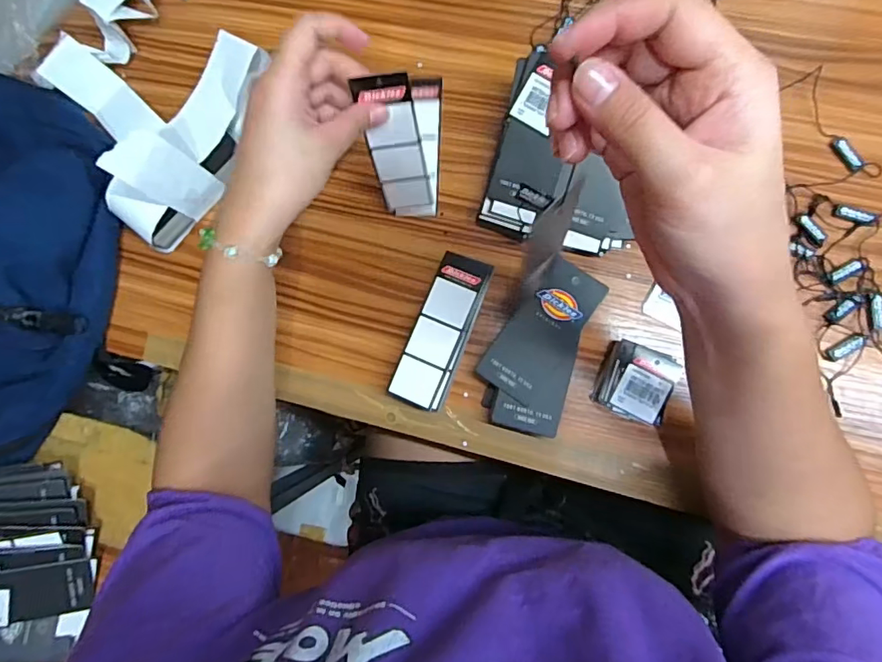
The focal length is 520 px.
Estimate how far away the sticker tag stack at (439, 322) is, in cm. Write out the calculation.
Edges: (472, 258), (411, 405)
Real size ≈ 12.6 cm
Size in pixels = sqrt((472 - 411)^2 + (405 - 258)^2) = 159 px
Depth = focal length * real size / size in pixels = 520 * 12.6 / 159 = 41.2 cm
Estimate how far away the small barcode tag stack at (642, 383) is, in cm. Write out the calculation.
Edges: (600, 367), (672, 393)
Real size ≈ 5.8 cm
Size in pixels = sqrt((672 - 600)^2 + (393 - 367)^2) = 77 px
Depth = focal length * real size / size in pixels = 520 * 5.8 / 77 = 39.2 cm
